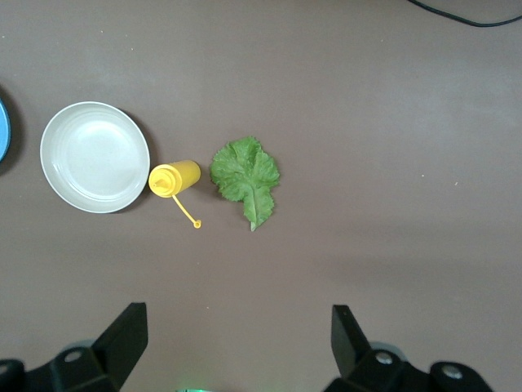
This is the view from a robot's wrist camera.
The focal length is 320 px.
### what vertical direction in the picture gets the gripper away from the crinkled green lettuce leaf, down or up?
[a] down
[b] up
a

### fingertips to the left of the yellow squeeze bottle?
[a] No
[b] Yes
a

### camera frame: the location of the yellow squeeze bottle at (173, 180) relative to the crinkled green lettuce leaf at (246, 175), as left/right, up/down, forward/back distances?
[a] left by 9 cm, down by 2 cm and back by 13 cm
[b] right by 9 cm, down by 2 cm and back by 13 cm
a

